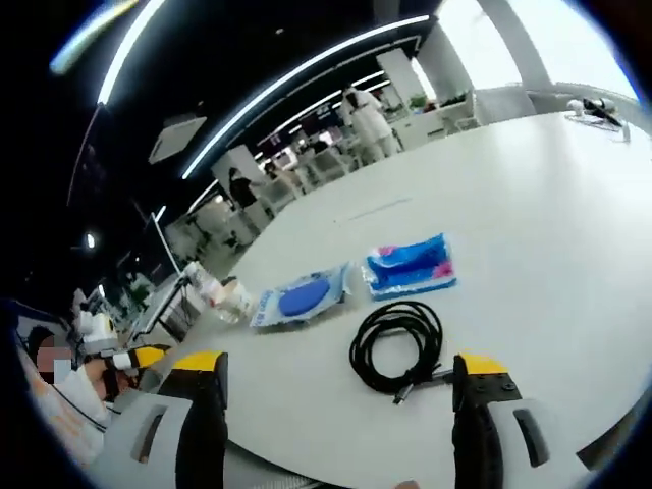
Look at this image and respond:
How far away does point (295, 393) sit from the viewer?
0.781 ft

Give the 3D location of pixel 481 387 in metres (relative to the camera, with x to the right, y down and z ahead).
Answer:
(0.060, 0.056, 0.062)

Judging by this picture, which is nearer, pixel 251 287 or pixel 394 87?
pixel 251 287

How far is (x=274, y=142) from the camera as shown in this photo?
10.899ft

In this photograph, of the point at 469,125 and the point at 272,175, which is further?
the point at 272,175

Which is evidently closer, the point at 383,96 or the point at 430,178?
the point at 430,178

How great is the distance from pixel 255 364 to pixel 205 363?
28.9 centimetres

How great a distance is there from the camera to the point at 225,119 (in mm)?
3111

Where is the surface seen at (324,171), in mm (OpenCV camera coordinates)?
(-175, -1144, 2848)

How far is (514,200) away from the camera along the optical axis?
29.6cm

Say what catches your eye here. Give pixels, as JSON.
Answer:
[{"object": "cable", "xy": [398, 347]}]

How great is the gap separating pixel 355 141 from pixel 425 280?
11.022 ft

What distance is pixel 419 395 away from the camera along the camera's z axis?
168 millimetres

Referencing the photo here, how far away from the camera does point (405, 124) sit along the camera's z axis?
2.63m

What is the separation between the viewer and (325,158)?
2699 millimetres

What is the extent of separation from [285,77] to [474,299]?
14.489 feet

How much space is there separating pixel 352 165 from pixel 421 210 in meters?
2.66

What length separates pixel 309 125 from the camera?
9.953 ft
